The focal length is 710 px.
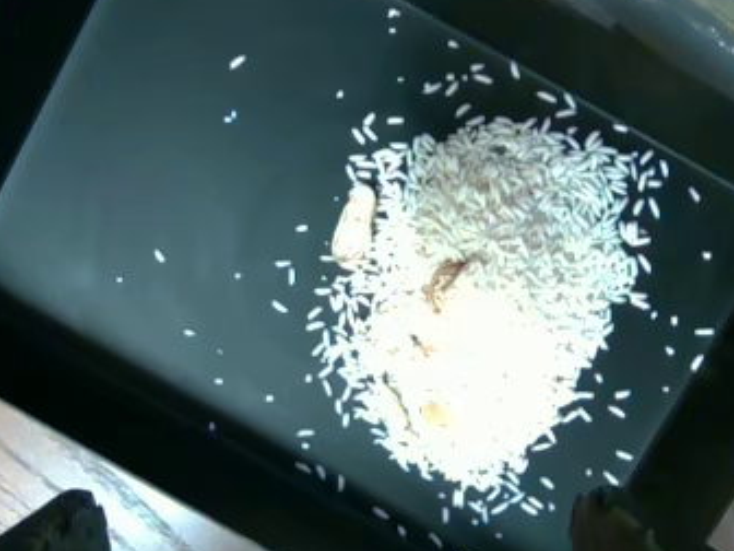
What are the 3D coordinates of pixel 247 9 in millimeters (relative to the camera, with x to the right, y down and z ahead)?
(-42, -92, 245)

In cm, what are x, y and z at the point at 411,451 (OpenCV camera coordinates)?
(1.6, 6.3, 25.5)

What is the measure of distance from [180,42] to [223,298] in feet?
0.299

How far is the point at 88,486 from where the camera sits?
0.852 ft

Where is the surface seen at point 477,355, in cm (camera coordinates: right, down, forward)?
(3.8, 2.8, 24.9)

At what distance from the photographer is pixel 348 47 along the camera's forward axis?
0.246m

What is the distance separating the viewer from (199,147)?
0.248 m

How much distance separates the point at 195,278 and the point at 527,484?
0.140 metres

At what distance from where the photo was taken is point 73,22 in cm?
24.2

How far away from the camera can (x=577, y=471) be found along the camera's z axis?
25.6 cm

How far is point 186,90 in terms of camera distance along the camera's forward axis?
0.247m

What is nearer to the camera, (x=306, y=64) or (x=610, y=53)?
(x=610, y=53)

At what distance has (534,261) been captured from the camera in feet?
0.810

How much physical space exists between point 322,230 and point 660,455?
0.466ft

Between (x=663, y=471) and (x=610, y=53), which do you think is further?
(x=663, y=471)

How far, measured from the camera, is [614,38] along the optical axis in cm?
21.3

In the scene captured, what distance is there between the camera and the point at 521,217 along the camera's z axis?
0.809 feet

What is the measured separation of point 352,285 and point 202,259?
0.054 m

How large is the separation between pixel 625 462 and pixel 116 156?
21.1cm

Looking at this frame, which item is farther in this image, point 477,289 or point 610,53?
point 477,289

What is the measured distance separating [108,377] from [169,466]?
1.80 inches
